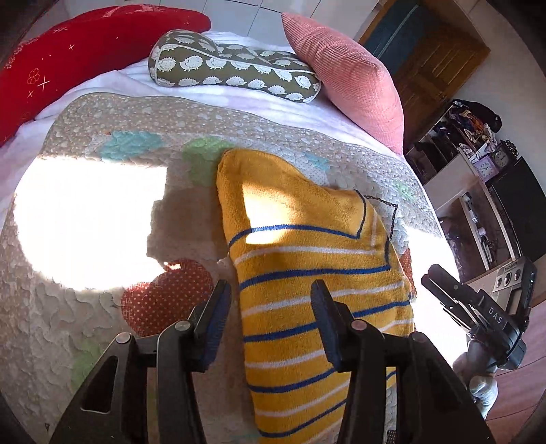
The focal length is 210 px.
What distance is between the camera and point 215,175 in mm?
252

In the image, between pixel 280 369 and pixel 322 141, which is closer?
pixel 280 369

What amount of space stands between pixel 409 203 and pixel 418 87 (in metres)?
2.55

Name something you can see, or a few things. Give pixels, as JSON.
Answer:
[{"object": "quilt", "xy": [85, 324]}]

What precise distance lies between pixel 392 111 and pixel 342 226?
1.259ft

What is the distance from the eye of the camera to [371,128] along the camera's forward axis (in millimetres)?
481

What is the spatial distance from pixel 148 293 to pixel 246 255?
0.10 m

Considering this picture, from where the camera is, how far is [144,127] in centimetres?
24.0

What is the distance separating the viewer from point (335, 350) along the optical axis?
0.07 m

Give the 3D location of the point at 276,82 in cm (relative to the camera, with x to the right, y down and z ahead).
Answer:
(1.0, -33.1, 38.8)

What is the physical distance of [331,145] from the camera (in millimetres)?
394

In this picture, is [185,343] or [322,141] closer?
[185,343]

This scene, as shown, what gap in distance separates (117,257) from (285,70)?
1.590ft

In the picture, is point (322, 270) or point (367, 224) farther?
point (367, 224)

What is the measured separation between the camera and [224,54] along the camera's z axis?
1.077ft

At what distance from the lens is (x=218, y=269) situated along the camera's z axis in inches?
7.90

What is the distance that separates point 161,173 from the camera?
22.5cm

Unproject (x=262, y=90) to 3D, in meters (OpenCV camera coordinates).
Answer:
(-0.021, -0.321, 0.407)
